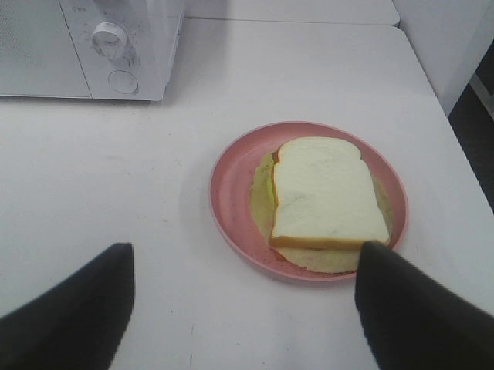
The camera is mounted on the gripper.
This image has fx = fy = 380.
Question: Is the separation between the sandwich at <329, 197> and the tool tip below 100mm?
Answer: nope

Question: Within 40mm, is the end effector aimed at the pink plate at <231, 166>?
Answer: nope

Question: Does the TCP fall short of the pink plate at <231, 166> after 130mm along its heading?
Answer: yep

